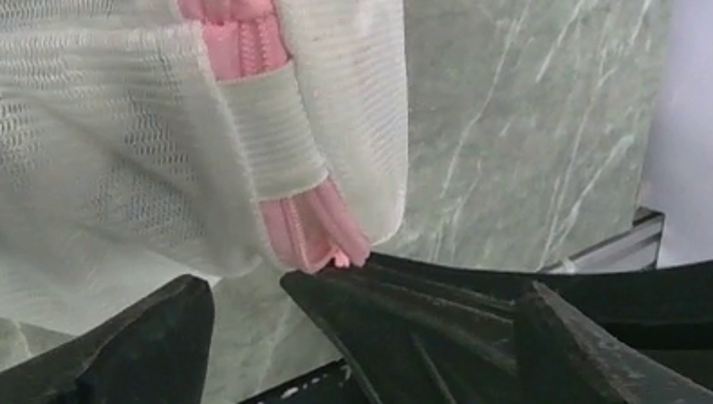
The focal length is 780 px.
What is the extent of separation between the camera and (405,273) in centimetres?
20.5

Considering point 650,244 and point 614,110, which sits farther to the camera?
point 650,244

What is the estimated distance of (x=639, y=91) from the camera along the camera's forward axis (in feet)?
1.945

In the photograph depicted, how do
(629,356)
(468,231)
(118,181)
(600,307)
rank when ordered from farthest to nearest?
(468,231) → (600,307) → (118,181) → (629,356)

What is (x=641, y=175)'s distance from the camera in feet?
2.318

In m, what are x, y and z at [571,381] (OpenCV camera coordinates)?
(0.029, 0.024, 0.102)

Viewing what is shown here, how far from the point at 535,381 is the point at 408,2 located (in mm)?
280

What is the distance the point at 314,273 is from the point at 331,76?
0.199 feet

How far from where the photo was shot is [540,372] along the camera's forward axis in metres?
0.123

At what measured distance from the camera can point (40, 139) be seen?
0.145 meters

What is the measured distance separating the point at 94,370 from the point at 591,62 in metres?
0.484

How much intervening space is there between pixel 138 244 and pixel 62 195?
0.063 ft

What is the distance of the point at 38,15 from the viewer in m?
0.134

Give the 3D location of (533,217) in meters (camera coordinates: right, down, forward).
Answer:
(0.121, 0.010, 0.527)

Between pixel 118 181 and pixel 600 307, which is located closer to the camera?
pixel 118 181

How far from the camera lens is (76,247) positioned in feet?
0.545

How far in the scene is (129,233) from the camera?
0.535ft

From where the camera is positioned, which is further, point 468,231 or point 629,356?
point 468,231

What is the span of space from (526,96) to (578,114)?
7.4cm

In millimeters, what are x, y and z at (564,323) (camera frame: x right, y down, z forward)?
(31, 18, 113)

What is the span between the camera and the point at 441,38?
0.401 metres

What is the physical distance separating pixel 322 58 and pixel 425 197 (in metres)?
0.281

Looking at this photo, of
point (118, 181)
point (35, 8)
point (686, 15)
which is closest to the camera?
point (35, 8)
